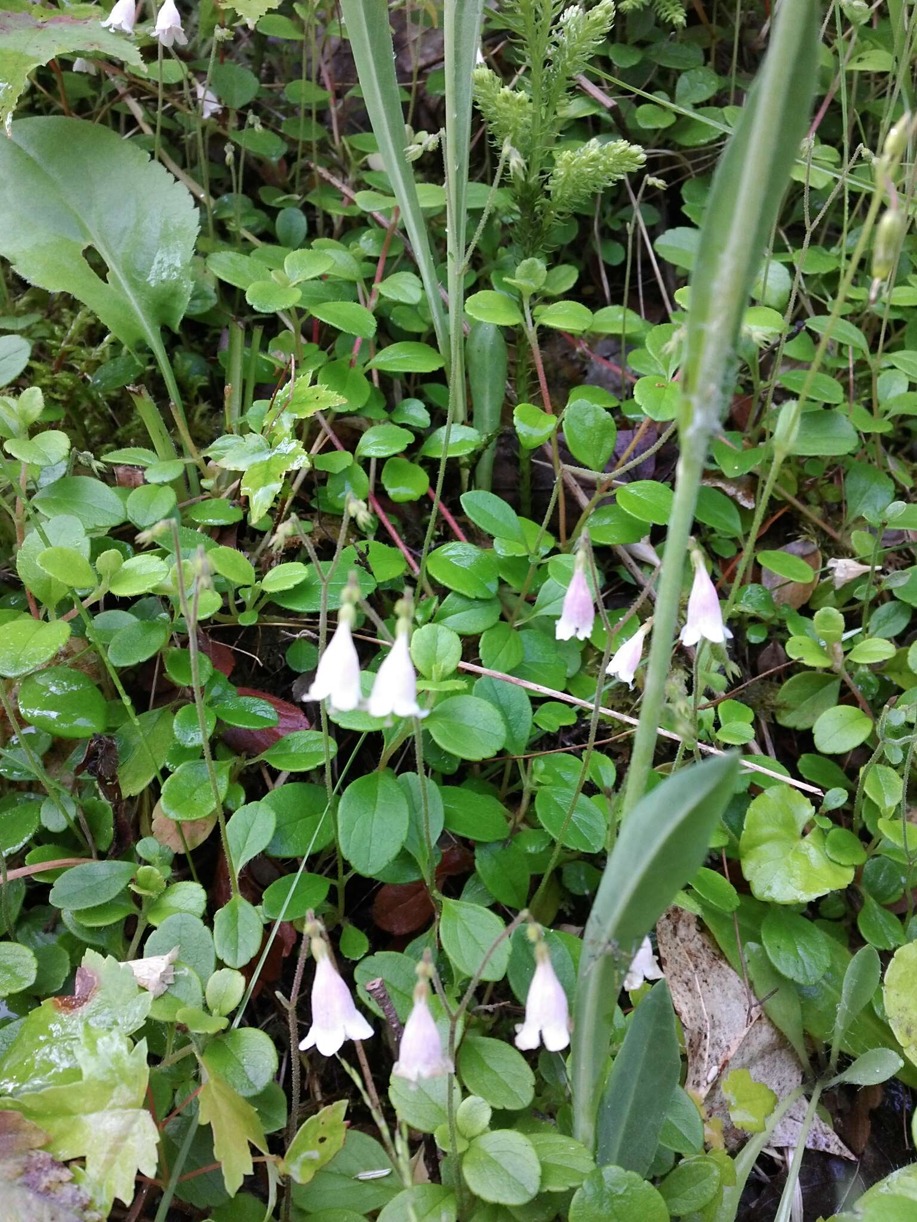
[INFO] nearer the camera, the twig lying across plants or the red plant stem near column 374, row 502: twig lying across plants
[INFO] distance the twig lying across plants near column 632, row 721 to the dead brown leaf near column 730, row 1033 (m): 0.047
